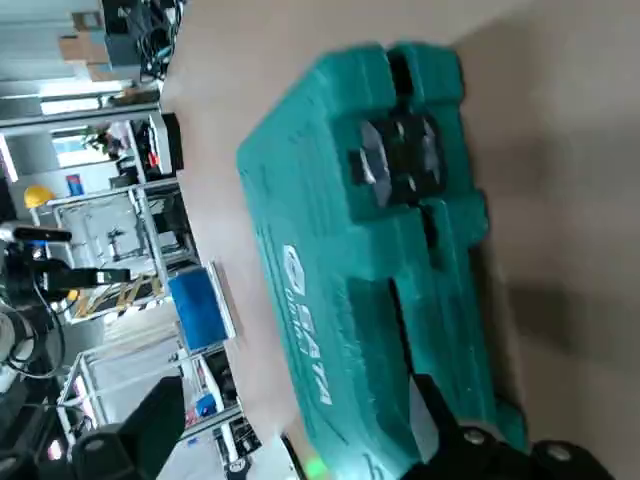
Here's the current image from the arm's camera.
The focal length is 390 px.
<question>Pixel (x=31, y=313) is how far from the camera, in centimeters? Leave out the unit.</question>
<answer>51.2</answer>
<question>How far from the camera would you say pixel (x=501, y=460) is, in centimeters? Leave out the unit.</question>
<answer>9.2</answer>
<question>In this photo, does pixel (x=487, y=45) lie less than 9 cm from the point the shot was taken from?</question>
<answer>No.</answer>
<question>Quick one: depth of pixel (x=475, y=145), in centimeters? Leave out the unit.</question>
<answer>22.3</answer>
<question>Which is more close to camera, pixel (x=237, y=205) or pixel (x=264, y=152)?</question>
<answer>pixel (x=264, y=152)</answer>
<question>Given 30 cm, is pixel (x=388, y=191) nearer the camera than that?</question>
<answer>Yes.</answer>
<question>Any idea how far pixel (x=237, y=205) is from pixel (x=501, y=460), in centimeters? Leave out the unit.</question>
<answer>68.2</answer>
